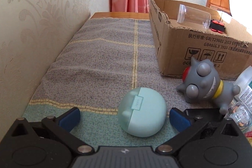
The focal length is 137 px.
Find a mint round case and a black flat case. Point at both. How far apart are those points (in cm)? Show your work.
Mint round case: at (142, 112), depth ~ 13.0 cm
Black flat case: at (203, 112), depth ~ 14.1 cm
Gap in the image plane ~ 7.8 cm
Depth gap = 14.1 - 13.0 = 1.1 cm
Distance = sqrt(gap in the image plane**2 + depth gap**2) = sqrt(7.8**2 + 1.1**2) = 7.9 cm
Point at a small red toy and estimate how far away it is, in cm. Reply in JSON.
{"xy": [216, 26], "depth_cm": 31.1}
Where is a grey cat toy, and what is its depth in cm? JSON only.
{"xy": [206, 84], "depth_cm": 13.1}
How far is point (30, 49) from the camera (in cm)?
15.9
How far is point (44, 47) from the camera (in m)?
0.197
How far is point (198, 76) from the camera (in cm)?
14.0
